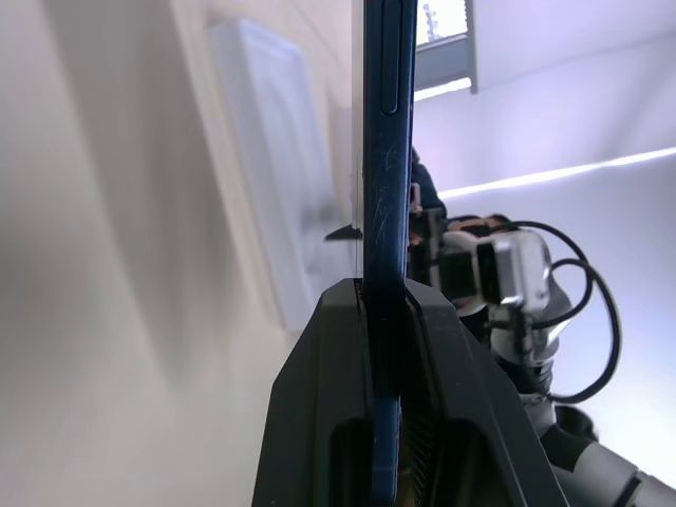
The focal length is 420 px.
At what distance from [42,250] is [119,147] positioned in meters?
0.045

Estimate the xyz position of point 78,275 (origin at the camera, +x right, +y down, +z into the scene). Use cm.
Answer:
(-7.4, 0.5, 11.5)

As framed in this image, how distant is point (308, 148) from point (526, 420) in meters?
0.252

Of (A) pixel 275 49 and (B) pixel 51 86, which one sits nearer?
(B) pixel 51 86

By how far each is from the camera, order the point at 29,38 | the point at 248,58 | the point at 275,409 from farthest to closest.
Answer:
the point at 248,58 → the point at 29,38 → the point at 275,409

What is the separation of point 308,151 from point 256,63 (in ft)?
0.242

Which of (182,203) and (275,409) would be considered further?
(182,203)

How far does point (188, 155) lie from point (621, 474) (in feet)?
1.392

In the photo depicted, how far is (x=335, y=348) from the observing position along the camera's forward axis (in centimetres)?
6.9

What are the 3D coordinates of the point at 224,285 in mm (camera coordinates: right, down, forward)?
(-50, 13, 179)

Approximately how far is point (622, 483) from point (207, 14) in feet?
1.499

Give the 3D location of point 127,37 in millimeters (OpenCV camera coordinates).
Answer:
(-75, -78, 143)

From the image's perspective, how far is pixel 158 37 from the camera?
0.521 feet

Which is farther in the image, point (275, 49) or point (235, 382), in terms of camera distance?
point (275, 49)

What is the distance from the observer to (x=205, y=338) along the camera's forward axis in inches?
6.36

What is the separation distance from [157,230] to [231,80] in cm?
9.8

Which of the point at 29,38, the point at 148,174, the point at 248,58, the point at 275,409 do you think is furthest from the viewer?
the point at 248,58

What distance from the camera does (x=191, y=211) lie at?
16.4 centimetres

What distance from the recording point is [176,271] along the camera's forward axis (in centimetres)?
15.2

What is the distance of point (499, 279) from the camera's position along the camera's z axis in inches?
10.57

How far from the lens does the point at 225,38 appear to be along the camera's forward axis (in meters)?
0.202

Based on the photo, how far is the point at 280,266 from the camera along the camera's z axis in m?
0.225

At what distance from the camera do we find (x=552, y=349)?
1.156 feet
